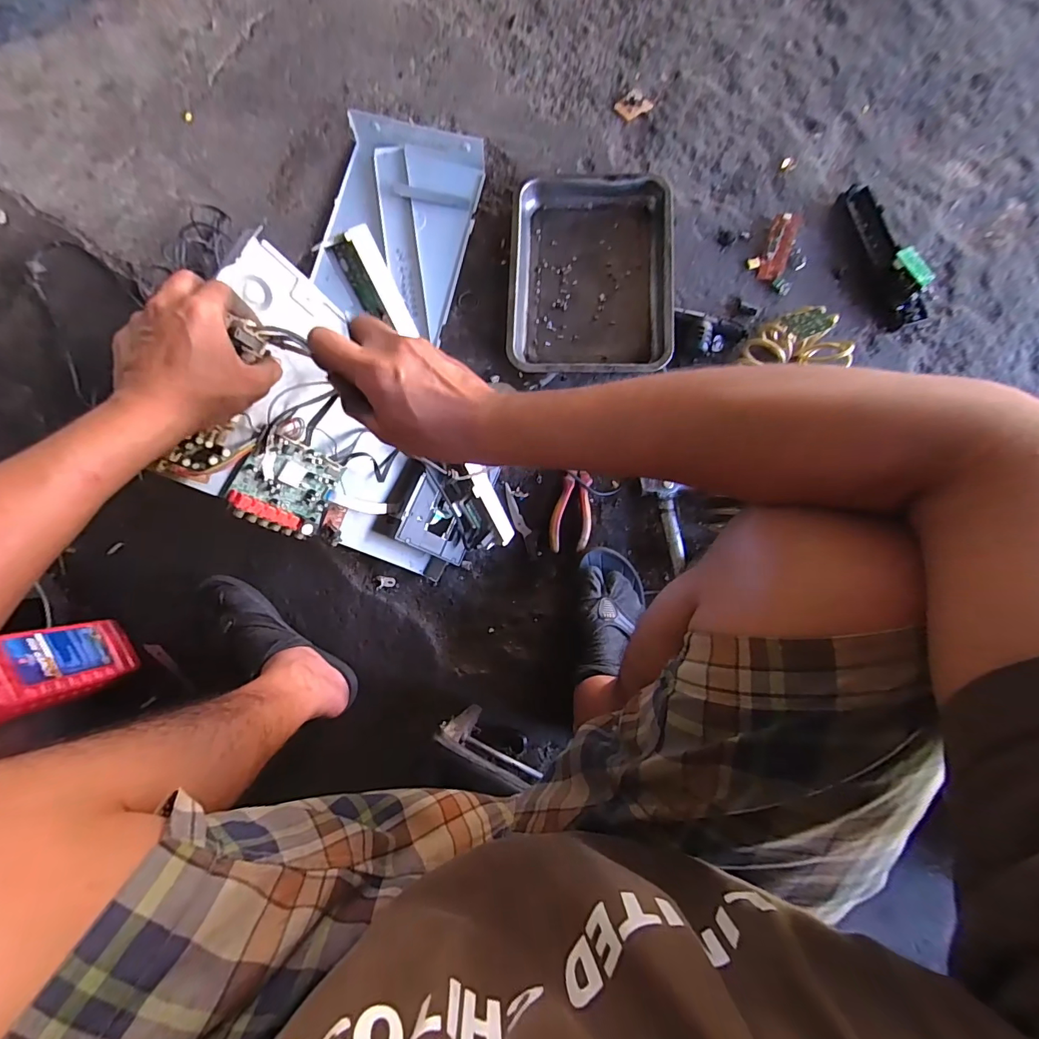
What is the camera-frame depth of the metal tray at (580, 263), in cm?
75.3
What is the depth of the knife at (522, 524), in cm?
73.7
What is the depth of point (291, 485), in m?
0.484
